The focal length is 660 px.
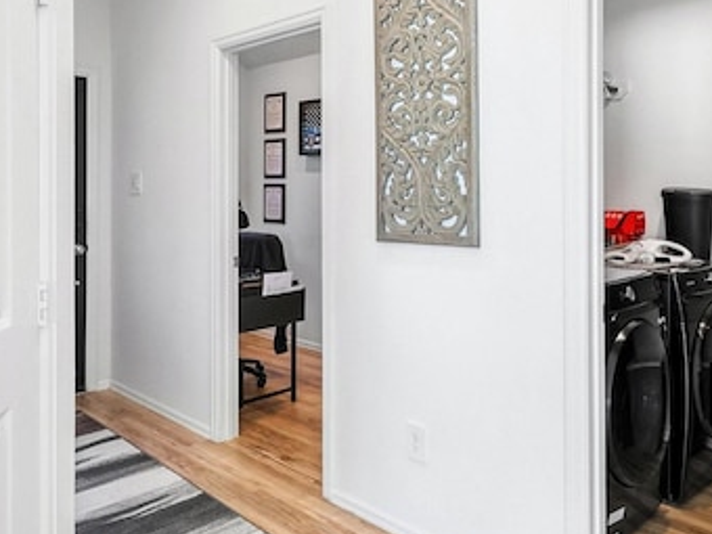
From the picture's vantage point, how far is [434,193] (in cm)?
222

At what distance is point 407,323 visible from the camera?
240 centimetres

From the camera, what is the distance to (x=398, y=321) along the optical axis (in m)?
2.42

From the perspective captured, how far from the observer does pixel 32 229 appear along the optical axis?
1.34 meters

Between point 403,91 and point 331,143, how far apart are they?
40cm

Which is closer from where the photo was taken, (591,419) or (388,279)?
(591,419)

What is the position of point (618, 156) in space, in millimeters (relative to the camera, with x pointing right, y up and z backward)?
(1363, 592, -3517)

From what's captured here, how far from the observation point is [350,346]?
102 inches

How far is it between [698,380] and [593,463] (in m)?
1.09

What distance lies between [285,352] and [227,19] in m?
2.56

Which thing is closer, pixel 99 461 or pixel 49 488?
pixel 49 488

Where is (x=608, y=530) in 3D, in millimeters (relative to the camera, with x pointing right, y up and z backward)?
(807, -842, -2295)

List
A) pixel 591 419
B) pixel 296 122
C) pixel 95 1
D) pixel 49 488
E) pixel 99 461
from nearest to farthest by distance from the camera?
1. pixel 49 488
2. pixel 591 419
3. pixel 99 461
4. pixel 95 1
5. pixel 296 122

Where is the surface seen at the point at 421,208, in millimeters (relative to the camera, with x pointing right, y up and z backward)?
(220, 207, -2267)

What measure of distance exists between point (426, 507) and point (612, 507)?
1.97ft

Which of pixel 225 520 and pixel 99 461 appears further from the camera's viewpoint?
pixel 99 461

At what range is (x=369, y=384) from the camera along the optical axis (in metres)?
2.55

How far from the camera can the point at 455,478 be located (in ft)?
7.59

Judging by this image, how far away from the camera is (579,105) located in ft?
6.18

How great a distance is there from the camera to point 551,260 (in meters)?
2.00

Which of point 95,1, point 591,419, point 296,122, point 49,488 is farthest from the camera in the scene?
point 296,122

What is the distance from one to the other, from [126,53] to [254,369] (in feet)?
6.74

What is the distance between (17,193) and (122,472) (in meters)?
1.98
